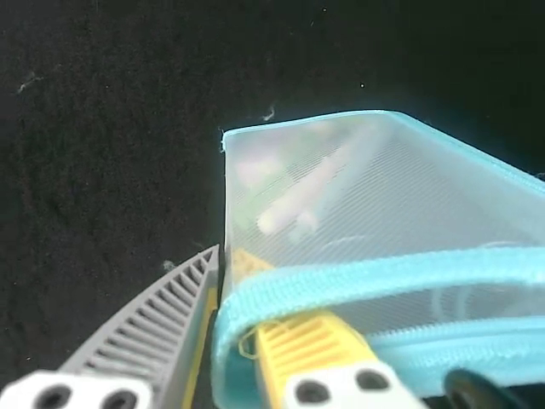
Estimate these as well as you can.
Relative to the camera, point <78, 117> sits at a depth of 29.6 cm.
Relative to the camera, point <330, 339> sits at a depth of 8.9 cm.
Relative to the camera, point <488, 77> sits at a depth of 27.3 cm.
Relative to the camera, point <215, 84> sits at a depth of 28.8 cm.
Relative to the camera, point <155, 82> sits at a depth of 29.2 cm.
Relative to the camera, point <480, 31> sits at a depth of 27.5 cm.
